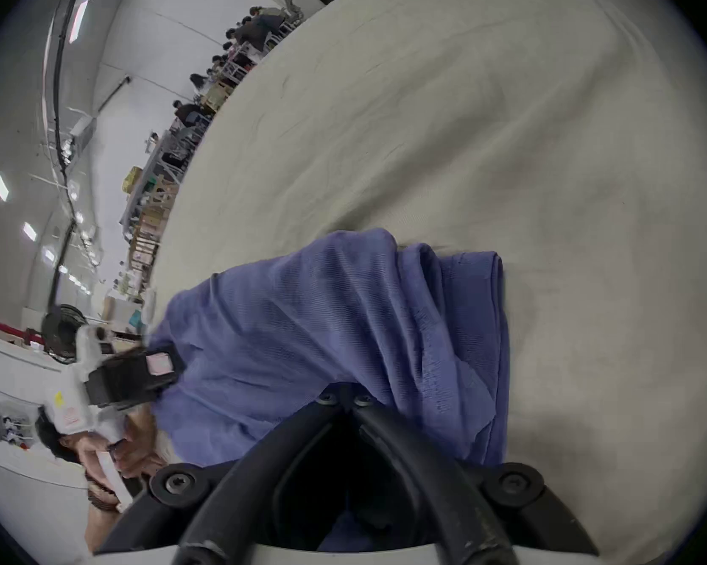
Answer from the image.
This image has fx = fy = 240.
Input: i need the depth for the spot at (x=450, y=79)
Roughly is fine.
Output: It's 0.15 m away.
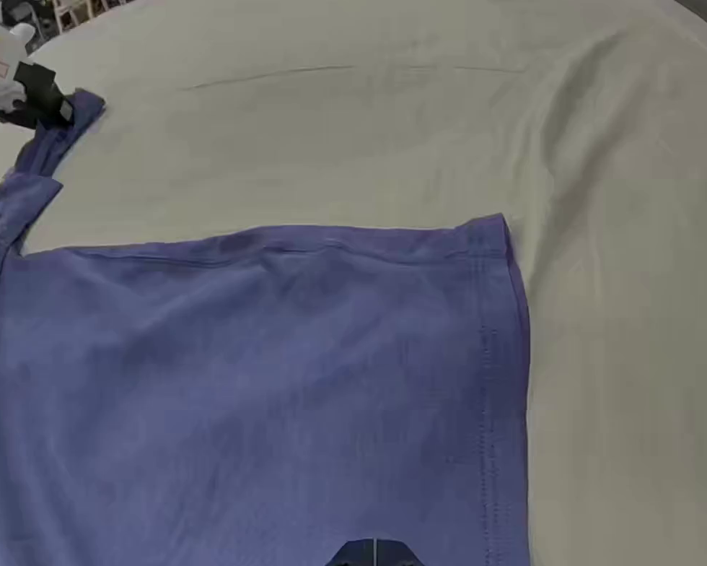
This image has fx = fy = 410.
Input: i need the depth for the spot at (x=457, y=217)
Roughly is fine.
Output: It's 0.23 m away.
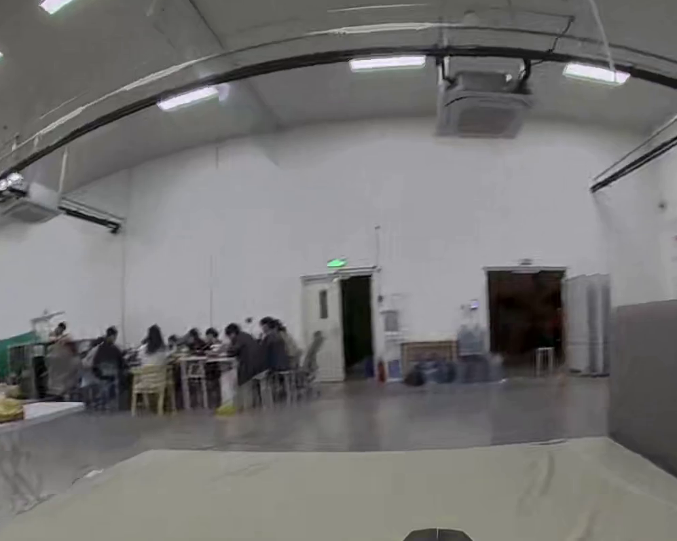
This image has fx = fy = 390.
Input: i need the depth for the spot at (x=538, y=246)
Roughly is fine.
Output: It's 6.85 m away.
